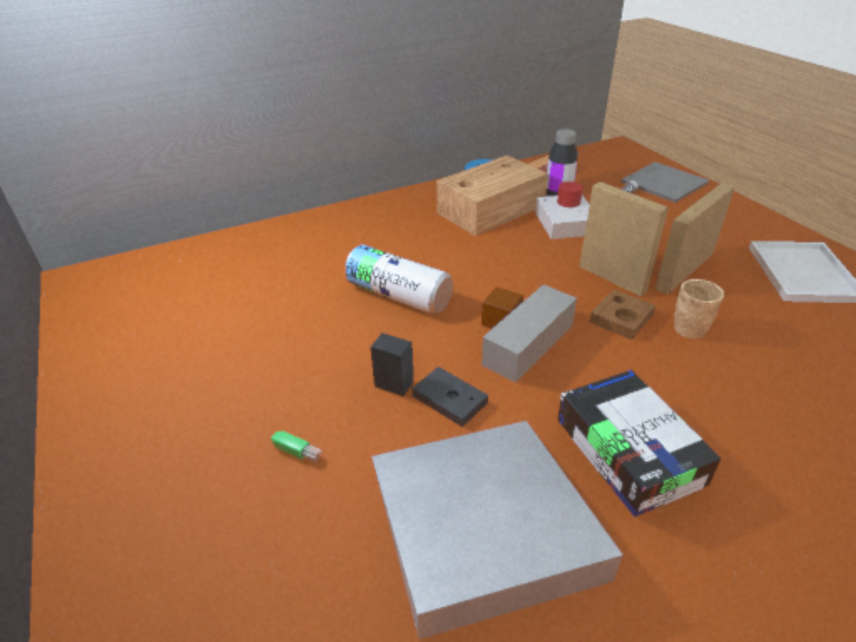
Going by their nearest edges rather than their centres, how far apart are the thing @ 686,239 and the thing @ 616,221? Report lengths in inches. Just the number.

0.5

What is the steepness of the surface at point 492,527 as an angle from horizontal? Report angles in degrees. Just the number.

12

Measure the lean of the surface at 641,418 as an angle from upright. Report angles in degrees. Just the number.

90

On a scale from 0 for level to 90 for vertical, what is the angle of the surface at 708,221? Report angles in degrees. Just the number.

89

